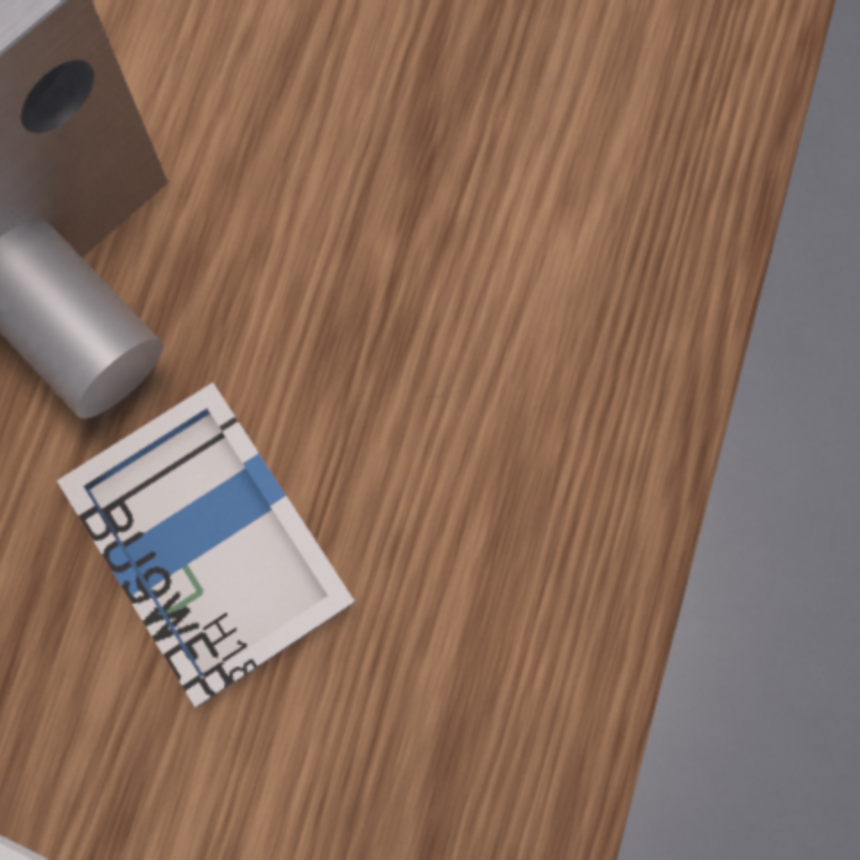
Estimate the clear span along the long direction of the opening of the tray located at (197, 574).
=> 6.0cm.
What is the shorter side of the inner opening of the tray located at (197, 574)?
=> 3.9cm.
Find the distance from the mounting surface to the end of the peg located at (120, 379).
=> 4.4cm.
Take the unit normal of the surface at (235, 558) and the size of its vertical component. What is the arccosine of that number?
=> 0 degrees.
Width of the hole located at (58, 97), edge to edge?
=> 2.1cm.
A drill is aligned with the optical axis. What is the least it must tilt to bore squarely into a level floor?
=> 11 degrees.
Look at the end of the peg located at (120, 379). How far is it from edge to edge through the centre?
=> 2.9cm.
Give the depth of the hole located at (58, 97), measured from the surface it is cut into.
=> 0.9cm.
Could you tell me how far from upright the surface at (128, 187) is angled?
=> 0 degrees.
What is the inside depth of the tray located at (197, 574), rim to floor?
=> 0.8cm.
